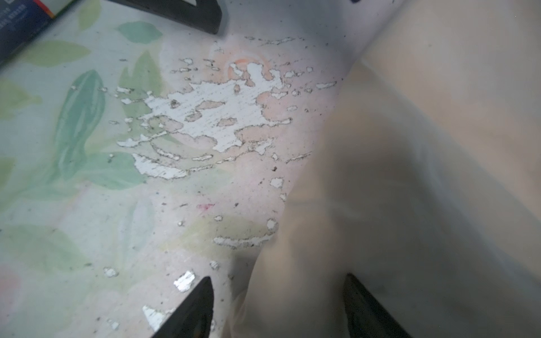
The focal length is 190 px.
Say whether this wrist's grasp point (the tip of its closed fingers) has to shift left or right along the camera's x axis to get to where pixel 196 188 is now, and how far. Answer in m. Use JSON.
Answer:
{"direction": "left", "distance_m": 0.048}

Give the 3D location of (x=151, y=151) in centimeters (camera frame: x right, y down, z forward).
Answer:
(-7.7, -1.4, 11.9)

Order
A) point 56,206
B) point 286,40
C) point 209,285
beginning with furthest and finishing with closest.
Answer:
point 286,40, point 56,206, point 209,285

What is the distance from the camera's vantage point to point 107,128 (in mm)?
117

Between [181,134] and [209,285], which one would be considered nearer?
[209,285]

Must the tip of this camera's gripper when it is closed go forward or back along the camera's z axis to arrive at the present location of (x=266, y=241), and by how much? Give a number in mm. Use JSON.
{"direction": "forward", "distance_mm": 27}

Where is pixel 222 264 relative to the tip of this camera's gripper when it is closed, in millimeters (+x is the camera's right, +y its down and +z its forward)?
(-31, 1, 22)

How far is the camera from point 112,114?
119 mm

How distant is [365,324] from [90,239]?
0.479 feet

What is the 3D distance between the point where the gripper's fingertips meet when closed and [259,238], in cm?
3.1

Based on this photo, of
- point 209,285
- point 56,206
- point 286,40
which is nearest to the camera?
point 209,285

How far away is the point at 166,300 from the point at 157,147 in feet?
0.28

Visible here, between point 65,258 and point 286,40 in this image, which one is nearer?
point 65,258

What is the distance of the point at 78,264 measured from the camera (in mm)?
107

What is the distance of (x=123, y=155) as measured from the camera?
117 millimetres

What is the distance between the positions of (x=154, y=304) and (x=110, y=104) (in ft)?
0.38

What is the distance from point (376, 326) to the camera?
63mm

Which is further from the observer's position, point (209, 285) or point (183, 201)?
point (183, 201)

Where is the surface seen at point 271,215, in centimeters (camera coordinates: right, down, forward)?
(-0.2, 2.5, 12.4)

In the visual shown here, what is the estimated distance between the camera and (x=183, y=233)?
0.381 ft

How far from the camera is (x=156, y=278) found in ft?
0.36

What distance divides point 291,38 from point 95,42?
130 millimetres

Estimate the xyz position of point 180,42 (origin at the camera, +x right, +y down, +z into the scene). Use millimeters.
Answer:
(-64, -85, 130)

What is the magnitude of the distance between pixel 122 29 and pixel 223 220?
0.14 meters

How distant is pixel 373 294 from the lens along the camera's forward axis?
108 mm

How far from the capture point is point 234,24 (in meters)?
0.14

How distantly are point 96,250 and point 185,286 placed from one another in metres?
0.05
